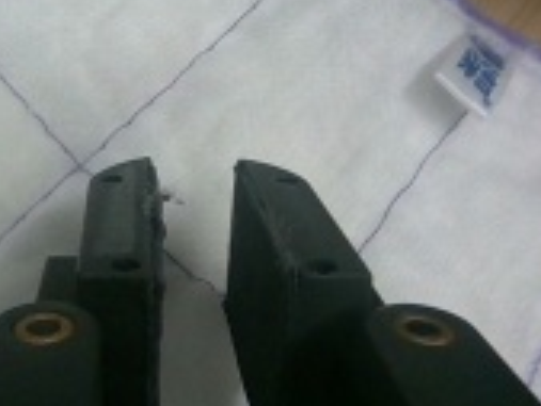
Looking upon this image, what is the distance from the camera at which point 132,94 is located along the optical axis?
0.441 feet

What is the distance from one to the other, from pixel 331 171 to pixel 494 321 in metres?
0.041

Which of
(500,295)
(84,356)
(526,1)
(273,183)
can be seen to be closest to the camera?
(84,356)

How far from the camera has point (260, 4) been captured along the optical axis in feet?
0.522

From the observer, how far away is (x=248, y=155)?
0.137 m

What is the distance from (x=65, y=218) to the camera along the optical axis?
102 mm

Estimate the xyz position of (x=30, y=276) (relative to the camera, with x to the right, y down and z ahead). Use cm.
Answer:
(-3.4, 1.1, 9.5)

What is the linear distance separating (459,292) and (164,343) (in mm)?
66

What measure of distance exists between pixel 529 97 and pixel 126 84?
9.6cm

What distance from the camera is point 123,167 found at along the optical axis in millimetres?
95

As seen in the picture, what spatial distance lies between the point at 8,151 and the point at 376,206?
0.240 ft

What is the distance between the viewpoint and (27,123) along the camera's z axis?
0.110 meters

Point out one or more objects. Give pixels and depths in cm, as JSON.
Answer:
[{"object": "sewn-in label", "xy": [478, 75], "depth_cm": 17.0}]

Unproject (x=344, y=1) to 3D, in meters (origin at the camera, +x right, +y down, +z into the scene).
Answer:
(0.016, -0.048, 0.170)

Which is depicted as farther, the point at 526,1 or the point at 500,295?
the point at 526,1

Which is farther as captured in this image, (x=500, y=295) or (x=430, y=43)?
(x=430, y=43)

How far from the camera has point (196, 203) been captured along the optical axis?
0.116m

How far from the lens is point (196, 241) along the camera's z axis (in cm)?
11.0
